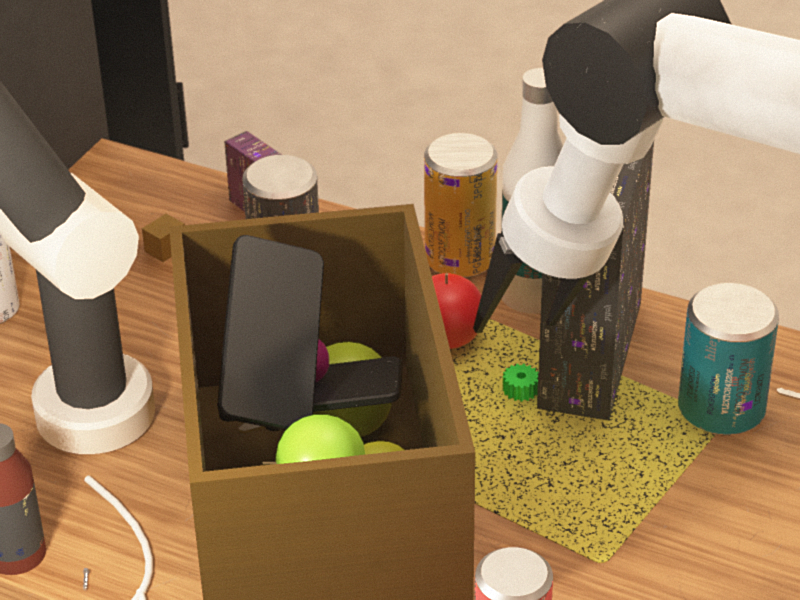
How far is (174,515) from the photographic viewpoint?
1552 mm

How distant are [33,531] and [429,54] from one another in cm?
240.1

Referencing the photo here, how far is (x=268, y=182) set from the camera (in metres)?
1.699

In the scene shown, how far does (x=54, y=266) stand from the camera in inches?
58.08

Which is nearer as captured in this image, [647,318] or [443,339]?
[443,339]

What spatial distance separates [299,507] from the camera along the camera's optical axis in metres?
1.365

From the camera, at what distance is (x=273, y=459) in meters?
1.595

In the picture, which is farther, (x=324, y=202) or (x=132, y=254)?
(x=324, y=202)

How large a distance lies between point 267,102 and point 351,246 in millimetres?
2092

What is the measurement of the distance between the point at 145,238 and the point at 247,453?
0.302 m

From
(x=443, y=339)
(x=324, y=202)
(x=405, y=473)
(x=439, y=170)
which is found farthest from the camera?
(x=324, y=202)

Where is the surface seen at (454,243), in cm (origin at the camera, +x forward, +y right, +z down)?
(175.7, 4.9, -5.1)

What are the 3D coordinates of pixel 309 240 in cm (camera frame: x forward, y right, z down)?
(158.4, -7.4, -4.9)

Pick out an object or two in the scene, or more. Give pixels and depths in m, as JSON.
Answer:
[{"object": "can", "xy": [460, 204], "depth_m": 1.729}, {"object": "gear", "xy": [520, 382], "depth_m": 1.646}]

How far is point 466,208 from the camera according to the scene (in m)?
1.732

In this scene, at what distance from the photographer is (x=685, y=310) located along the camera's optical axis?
1.745 metres

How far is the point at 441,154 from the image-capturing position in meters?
1.729

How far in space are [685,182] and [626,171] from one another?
6.215ft
